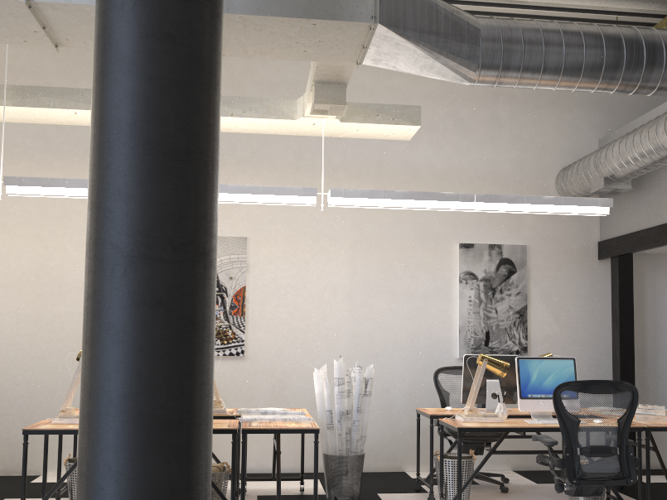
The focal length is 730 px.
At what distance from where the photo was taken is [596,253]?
25.5ft

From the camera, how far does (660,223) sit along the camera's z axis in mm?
6636

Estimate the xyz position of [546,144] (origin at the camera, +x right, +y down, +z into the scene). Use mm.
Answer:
(2271, -1124, 7860)

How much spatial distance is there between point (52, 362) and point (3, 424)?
2.38 feet

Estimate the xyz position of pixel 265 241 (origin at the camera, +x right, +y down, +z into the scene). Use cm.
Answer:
(-68, -9, 741)

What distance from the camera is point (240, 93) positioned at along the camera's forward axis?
24.8ft

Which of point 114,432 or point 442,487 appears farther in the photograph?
point 442,487

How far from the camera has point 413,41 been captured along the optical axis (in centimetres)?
404

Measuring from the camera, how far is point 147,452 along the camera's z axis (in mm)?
2728

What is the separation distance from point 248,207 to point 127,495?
4921 mm

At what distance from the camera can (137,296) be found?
110 inches

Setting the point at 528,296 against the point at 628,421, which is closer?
the point at 628,421

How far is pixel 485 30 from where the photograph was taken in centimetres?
414

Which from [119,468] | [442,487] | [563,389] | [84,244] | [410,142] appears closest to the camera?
[119,468]

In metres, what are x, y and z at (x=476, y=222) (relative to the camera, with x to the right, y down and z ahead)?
(1.49, -0.29, 7.68)

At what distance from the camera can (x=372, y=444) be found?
7.29 meters

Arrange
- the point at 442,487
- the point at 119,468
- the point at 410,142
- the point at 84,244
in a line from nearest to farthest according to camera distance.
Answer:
the point at 119,468
the point at 442,487
the point at 84,244
the point at 410,142

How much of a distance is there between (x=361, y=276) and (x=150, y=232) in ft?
15.6

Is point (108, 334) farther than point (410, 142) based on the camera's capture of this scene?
No

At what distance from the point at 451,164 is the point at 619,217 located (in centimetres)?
178

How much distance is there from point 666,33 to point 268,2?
2.30m

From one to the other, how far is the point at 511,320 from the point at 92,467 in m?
5.52

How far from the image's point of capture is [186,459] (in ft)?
9.19
